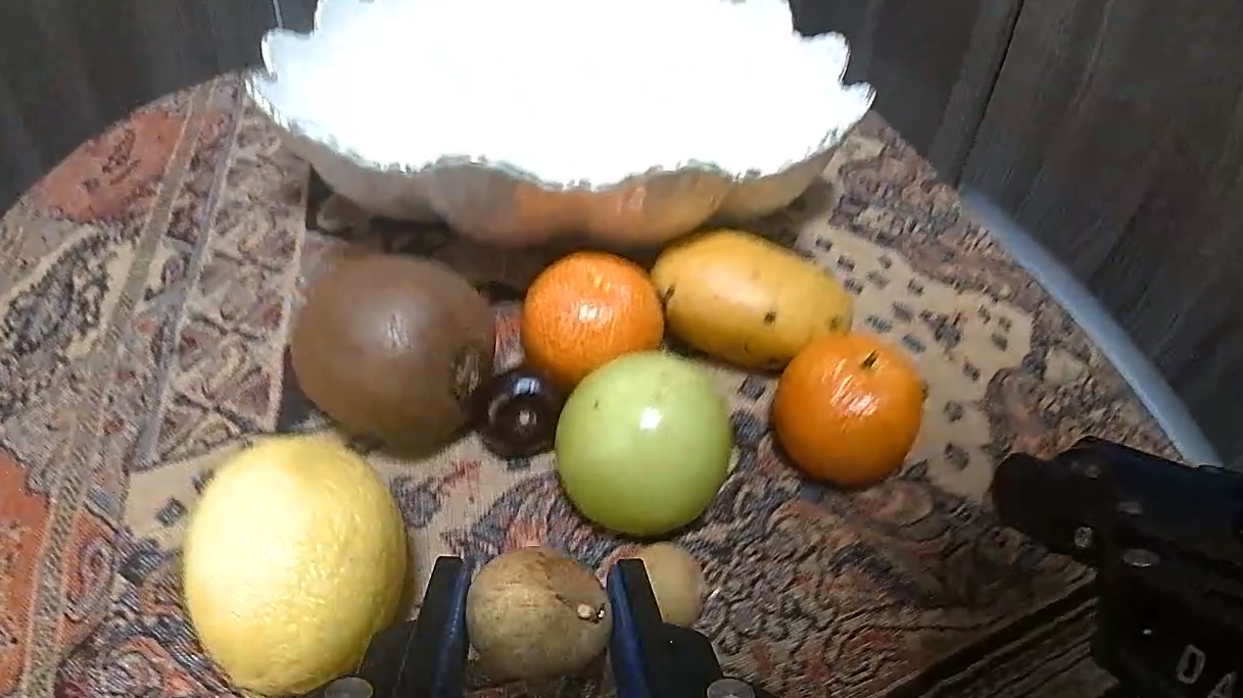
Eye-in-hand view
<question>How wide does the green apple measure? No need to be exact. Reply in plain English.</question>
<answer>To fit around the green apple, the fingers should spread 46 mm.</answer>
<question>What is the depth value of the green apple? No need to be exact. Reply in plain English.</question>
<answer>Looking through the camera, the green apple is about 152 mm away.</answer>
<question>How far away does the patterned cloth sit from the point where this was shot? No need to be exact. Reply in plain English.</question>
<answer>From the viewpoint of this photo, the patterned cloth is 214 mm away.</answer>
<question>How long would a straight line from the lemon at (x=292, y=551) to the patterned cloth at (x=111, y=348) be? No need to be exact. Reply in plain English.</question>
<answer>Taking depth into account, the lemon at (x=292, y=551) and the patterned cloth at (x=111, y=348) are 166 mm apart.</answer>
<question>From the camera, how far is the white scalloped bowl? No need to be exact. Reply in plain English.</question>
<answer>From the look of it, the white scalloped bowl is 320 mm from the camera.</answer>
